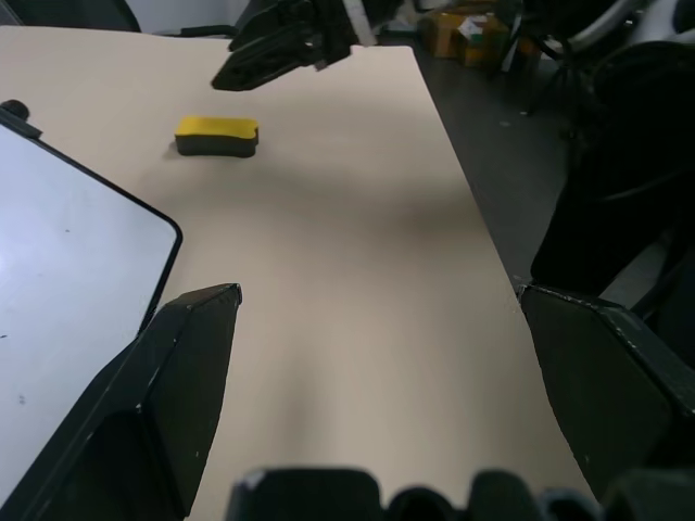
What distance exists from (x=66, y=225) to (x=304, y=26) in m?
0.184

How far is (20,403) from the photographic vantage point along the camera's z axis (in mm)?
162

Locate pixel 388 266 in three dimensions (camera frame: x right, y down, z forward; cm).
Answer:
(2.8, 0.3, 29.0)

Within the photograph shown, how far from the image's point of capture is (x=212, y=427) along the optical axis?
0.080 meters

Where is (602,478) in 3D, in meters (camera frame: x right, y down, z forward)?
(0.043, 0.037, 0.071)

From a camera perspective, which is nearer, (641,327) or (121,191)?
(641,327)

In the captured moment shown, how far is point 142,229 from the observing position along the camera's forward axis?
256 millimetres

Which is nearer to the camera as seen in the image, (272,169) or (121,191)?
(121,191)

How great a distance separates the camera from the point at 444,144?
16.45 inches

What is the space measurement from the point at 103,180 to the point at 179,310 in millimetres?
220

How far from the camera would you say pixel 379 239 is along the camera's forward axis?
310 mm

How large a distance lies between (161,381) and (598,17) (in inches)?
13.07

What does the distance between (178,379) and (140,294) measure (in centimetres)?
18.9

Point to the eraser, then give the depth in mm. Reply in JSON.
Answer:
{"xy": [218, 135], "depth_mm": 358}

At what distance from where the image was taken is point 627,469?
65 millimetres

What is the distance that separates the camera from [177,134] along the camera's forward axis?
0.357 metres

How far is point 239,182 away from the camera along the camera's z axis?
1.138ft

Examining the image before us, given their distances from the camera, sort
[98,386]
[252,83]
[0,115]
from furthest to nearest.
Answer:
[252,83] → [0,115] → [98,386]
